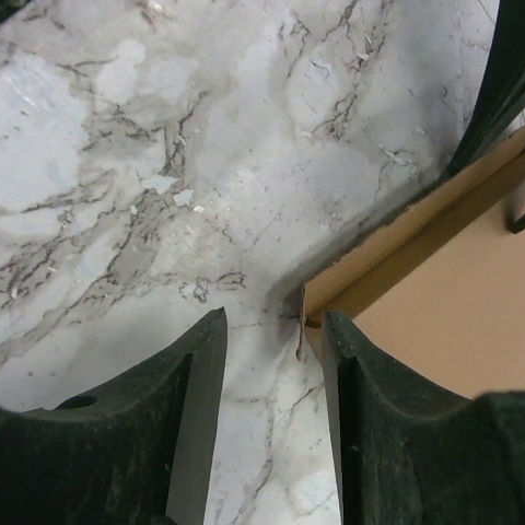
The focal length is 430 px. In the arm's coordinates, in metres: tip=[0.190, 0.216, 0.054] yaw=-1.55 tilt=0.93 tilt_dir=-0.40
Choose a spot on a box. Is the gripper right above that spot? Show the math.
Box: at (488, 295)
Going straight down, the gripper lands at: (226, 301)
Gap right in the image ≈ 0.128 m
Gap up in the image ≈ -0.003 m
Image right, in the arm's axes = (cos(yaw), sin(yaw)) = (cos(-1.55), sin(-1.55)) = (0.021, -1.000)
Image up, in the arm's axes = (-sin(yaw), cos(yaw)) = (1.000, 0.021)
Move = gap right × image right + gap up × image up = 0.128 × (0.021, -1.000) + (-0.003) × (1.000, 0.021) = (0.000, -0.128) m
Target = tip + move = (0.190, 0.216) + (0.000, -0.128) = (0.190, 0.088) m
Distance to move = √(0.000² + (-0.128)²) = 0.128 m
Lined up (within 0.02 m)? 0.128 ≥ 0.02, so no
